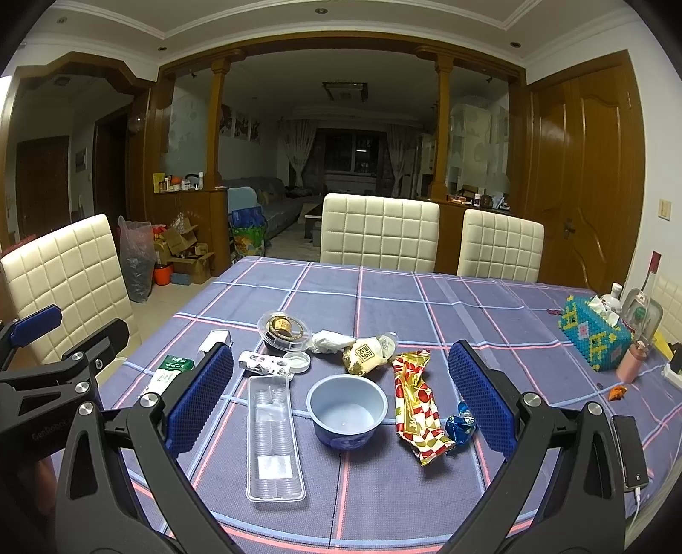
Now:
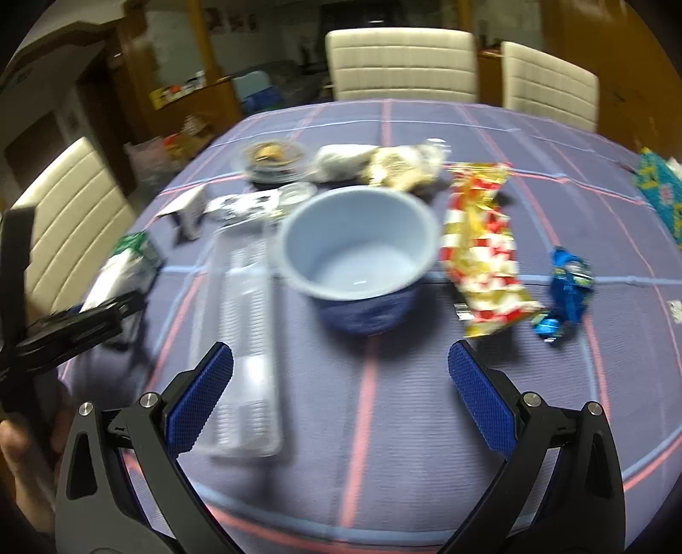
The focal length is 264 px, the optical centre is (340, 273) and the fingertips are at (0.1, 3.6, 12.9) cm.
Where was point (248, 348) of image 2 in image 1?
[275, 451]
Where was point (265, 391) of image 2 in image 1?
[289, 473]
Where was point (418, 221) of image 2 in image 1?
[380, 397]
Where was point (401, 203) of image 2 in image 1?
[370, 386]
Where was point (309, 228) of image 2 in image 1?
[320, 394]
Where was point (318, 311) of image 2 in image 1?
[320, 436]
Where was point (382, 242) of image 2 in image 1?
[357, 403]
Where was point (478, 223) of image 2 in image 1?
[414, 397]
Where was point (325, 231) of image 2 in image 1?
[326, 395]
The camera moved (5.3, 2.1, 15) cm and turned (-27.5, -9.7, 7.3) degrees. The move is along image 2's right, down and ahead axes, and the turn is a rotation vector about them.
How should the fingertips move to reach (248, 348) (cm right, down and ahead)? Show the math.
Match in image 1: (275, 451)
Lens distortion: noticeable, but triangulation still works here
With the camera's turn undone = (275, 451) rotated by (27.5, 9.7, -7.3) degrees = (340, 304)
Disparity in x = 340 − 248 = 92 px
Pixels from centre = 340 − 340 = 0 px
Depth = (focal length × move right − pixels from centre × move ahead) ÷ disparity = (264 × 5.3 − 0 × 15) ÷ 92 = (1399.2 − 0) ÷ 92 = 1399.2 ÷ 92 = 15.2 cm
Right of the camera ≈ -5.7 cm
Down from the camera ≈ 4.7 cm
From the fingertips = (right, down, depth) − fingertips = (-5.7, 4.7, 15.2) − (0.1, 3.6, 12.9) = (-5.8, 1.1, 2.3) cm
Between the fingers? no
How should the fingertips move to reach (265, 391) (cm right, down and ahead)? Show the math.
Match in image 1: (289, 473)
Lens distortion: noticeable, but triangulation still works here
With the camera's turn undone = (289, 473) rotated by (27.5, 9.7, -7.3) degrees = (354, 318)
Disparity in x = 354 − 265 = 89 px
Pixels from centre = 354 − 340 = 14 px
Depth = (focal length × move right − pixels from centre × move ahead) ÷ disparity = (264 × 5.3 − 14 × 15) ÷ 89 = (1399.2 − 210) ÷ 89 = 1189.2 ÷ 89 = 13.4 cm
Right of the camera ≈ -4.2 cm
Down from the camera ≈ 6.7 cm
From the fingertips = (right, down, depth) − fingertips = (-4.2, 6.7, 13.4) − (0.1, 3.6, 12.9) = (-4.3, 3.1, 0.5) cm
Between the fingers? no
